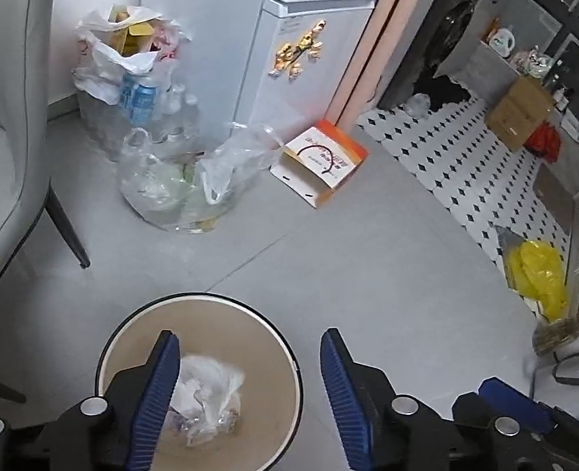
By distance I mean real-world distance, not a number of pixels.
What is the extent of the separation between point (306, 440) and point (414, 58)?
1.477 meters

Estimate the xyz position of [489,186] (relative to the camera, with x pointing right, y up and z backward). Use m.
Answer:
(1.037, 0.256, -1.636)

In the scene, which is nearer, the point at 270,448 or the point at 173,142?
the point at 270,448

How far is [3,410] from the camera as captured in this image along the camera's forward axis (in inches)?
21.58

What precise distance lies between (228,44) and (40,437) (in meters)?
0.893

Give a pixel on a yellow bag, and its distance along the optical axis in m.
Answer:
(538, 274), 1.232 m

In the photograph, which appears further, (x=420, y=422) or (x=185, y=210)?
(x=185, y=210)

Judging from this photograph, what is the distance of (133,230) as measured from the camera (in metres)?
0.898

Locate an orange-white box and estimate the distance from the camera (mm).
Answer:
(321, 160), 1100 mm

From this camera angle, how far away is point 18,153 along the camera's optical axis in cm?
37.7

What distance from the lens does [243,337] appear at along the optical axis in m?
0.483

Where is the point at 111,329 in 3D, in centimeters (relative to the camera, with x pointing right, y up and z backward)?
(-41.4, -22.0, -75.1)

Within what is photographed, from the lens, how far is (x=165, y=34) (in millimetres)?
841

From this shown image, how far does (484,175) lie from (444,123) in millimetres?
364

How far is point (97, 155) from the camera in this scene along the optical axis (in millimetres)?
984

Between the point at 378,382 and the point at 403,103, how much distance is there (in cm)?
186.9

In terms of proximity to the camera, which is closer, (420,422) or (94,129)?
(420,422)

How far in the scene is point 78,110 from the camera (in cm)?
104.5

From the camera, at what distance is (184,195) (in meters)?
0.834

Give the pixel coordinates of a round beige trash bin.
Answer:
(283, 336)
